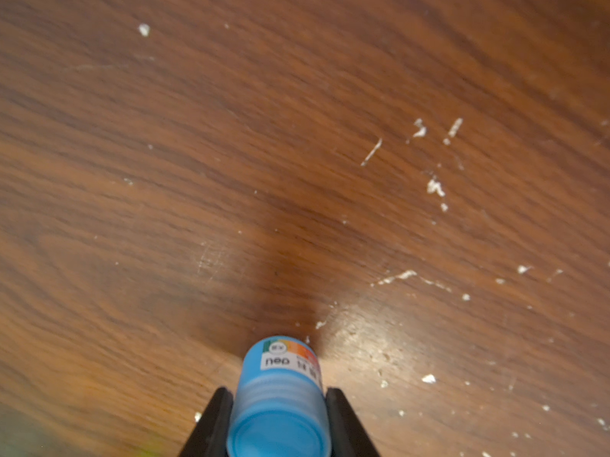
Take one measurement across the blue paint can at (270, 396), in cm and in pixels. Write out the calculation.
Physical size ~ 2.8 cm
Endpoints: (236, 396), (323, 396)
Size in the image = 323 - 236 = 87 px
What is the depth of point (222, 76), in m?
0.08
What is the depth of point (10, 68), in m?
0.08
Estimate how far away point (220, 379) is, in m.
0.12
